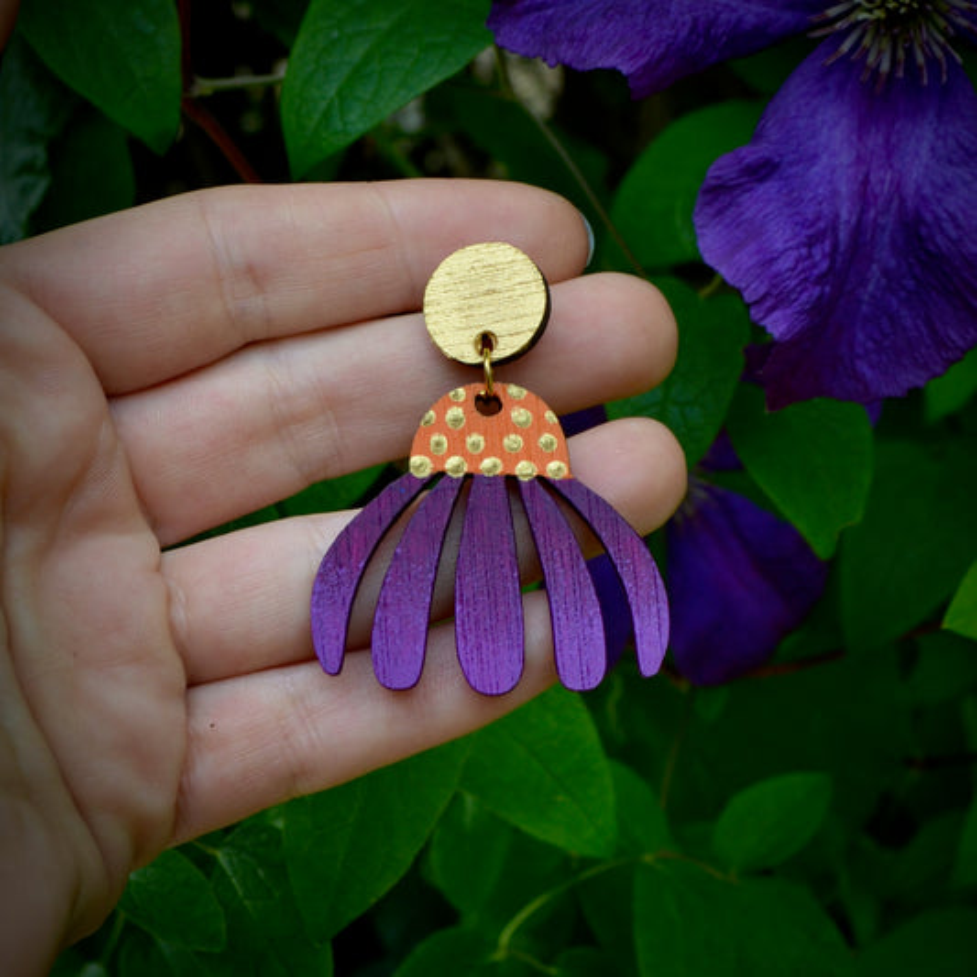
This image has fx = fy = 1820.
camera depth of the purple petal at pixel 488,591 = 22.4 cm.
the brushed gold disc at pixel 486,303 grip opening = 1.5 cm.
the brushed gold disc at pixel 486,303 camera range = 23.0 cm.
